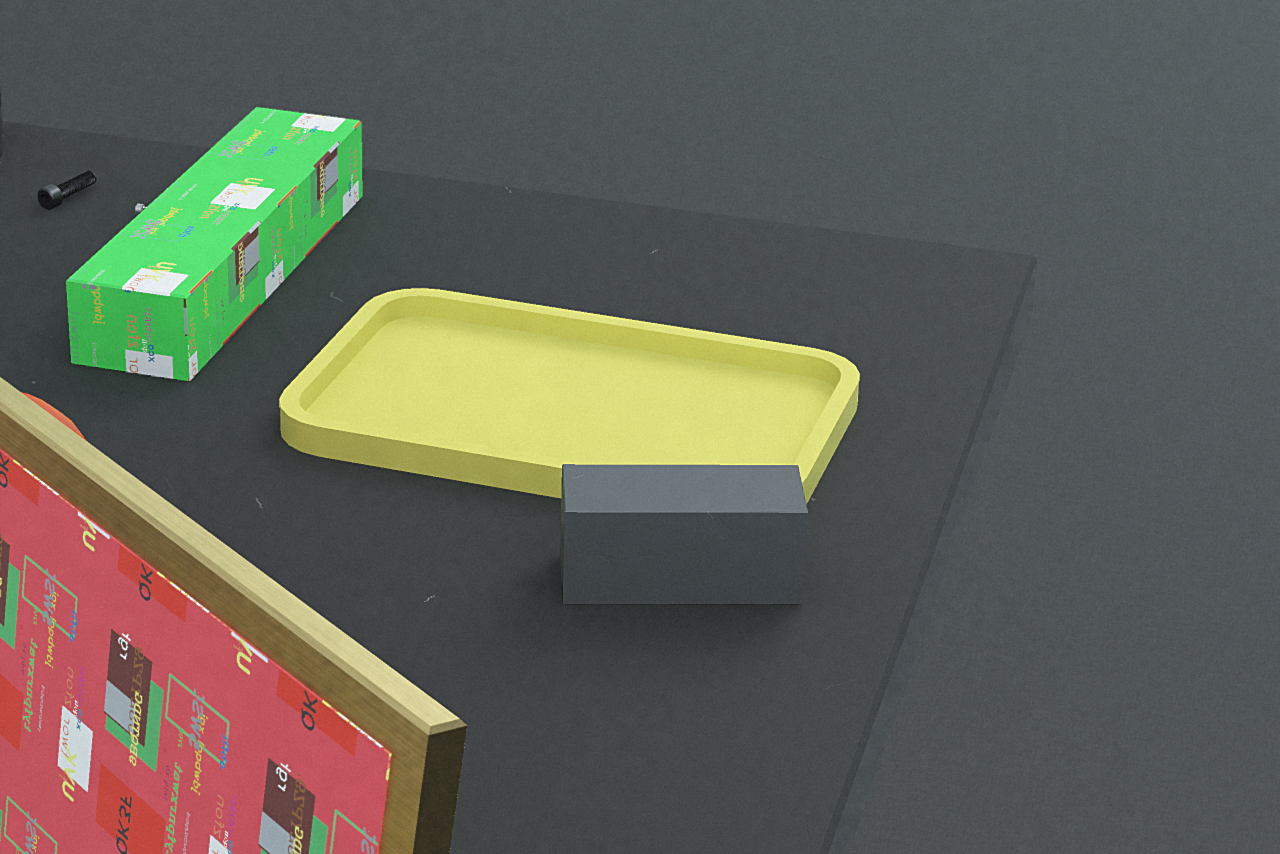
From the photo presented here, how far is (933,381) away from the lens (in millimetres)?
1083

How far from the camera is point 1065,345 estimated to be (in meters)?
3.27

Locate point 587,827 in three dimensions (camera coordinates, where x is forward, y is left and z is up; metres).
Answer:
(0.823, 0.015, -0.112)

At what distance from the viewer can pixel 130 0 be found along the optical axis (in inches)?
165.36

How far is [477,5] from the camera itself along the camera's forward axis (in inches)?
166.42

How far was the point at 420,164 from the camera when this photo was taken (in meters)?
3.69

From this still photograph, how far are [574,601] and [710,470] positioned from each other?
61 millimetres

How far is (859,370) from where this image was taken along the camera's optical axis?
1089 millimetres

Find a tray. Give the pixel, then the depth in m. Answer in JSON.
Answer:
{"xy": [558, 394], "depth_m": 1.057}

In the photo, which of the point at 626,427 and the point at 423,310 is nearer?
the point at 626,427

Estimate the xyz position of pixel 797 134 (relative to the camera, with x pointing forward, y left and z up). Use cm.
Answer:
(381.6, -20.4, 38.0)

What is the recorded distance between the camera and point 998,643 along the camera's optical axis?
106.26 inches

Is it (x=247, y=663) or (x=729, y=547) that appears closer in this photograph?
(x=247, y=663)

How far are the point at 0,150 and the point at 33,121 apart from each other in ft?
8.51

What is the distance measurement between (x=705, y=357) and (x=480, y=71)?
2.95 metres

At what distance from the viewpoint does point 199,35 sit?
4080 millimetres

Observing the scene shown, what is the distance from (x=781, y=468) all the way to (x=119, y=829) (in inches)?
16.14

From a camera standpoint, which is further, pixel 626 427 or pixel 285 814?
pixel 626 427

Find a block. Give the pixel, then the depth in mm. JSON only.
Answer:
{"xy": [682, 534], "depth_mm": 922}
